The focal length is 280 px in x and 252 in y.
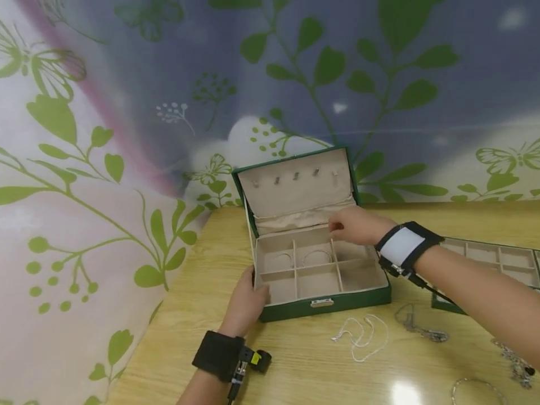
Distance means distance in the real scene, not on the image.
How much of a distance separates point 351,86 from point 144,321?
0.591 meters

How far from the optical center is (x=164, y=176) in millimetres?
654

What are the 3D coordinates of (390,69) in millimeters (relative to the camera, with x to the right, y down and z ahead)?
(179, -219, 405)

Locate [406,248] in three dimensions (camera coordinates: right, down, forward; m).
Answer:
(0.171, 0.064, 0.341)

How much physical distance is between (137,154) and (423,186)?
1.924 ft

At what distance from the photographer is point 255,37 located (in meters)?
0.428

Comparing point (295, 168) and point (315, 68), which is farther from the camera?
point (295, 168)

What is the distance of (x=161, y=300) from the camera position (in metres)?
0.593

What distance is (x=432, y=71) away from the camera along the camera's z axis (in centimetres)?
39.3

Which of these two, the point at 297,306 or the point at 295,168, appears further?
the point at 295,168

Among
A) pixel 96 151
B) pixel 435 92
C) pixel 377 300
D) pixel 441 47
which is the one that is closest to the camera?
pixel 441 47

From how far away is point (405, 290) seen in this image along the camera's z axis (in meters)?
0.465

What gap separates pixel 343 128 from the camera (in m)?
0.516

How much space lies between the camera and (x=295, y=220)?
590 mm

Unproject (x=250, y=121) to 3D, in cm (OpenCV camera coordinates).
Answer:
(-3.7, -17.6, 55.7)

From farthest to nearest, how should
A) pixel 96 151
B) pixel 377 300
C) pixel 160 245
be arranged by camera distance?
pixel 160 245 → pixel 96 151 → pixel 377 300

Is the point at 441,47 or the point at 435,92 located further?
the point at 435,92

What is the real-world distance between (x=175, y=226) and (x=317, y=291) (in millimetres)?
341

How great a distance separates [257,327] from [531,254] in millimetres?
490

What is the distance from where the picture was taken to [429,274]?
0.329 metres

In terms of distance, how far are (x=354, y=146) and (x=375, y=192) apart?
0.136 meters

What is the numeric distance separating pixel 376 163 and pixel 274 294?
1.134 ft

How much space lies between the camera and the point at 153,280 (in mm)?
556
